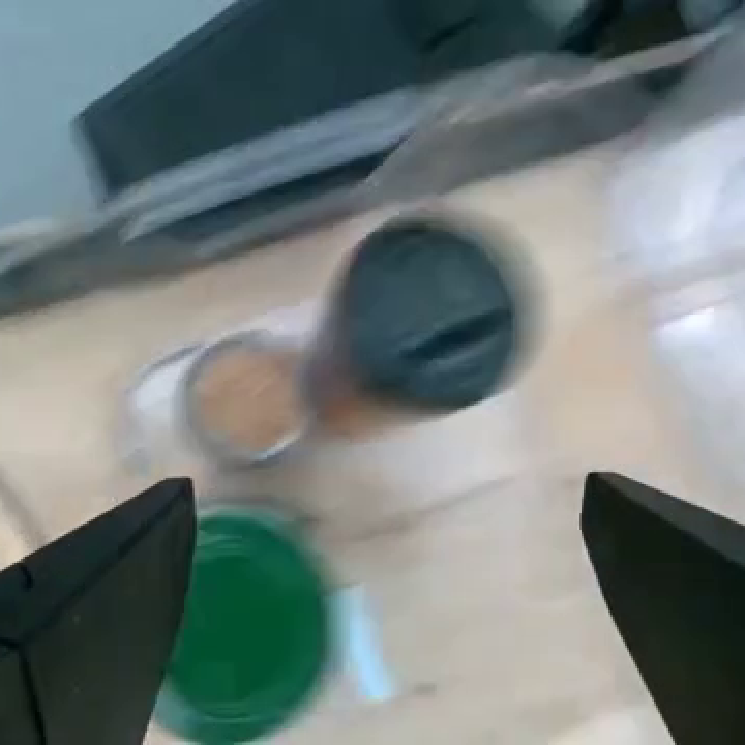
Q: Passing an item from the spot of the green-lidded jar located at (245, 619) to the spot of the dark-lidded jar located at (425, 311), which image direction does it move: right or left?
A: Right.
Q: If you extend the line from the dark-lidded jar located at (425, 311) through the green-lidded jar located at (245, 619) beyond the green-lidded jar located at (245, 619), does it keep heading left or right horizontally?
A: Left.
